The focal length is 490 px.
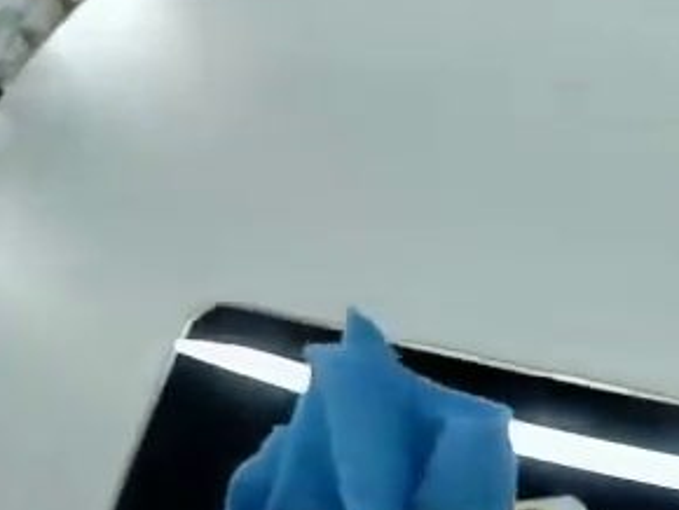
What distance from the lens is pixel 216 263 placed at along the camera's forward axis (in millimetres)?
200

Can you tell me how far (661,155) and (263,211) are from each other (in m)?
0.161

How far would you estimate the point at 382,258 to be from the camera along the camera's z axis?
0.173m

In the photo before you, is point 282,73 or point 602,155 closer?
point 602,155

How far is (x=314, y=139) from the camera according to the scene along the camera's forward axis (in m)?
0.219

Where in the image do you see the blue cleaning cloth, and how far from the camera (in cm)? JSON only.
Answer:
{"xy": [375, 455], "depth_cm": 10.6}

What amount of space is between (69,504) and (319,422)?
135 millimetres

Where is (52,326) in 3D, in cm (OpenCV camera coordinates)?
(-14.9, 3.3, 22.4)

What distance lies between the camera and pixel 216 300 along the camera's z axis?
19.0 cm

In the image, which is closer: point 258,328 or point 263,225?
point 258,328

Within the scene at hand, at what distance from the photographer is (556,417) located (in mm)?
121

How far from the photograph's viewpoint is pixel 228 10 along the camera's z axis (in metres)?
0.342

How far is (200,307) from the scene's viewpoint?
0.191 metres

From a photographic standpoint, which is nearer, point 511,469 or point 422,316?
point 511,469

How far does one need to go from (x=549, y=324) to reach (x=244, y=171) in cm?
14.9

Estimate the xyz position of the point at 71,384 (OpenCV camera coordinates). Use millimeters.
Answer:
(-124, 57, 198)

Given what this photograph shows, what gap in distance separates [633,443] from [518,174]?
0.335ft

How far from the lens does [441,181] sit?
0.182m

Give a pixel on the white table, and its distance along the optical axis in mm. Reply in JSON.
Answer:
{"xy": [516, 115], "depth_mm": 187}
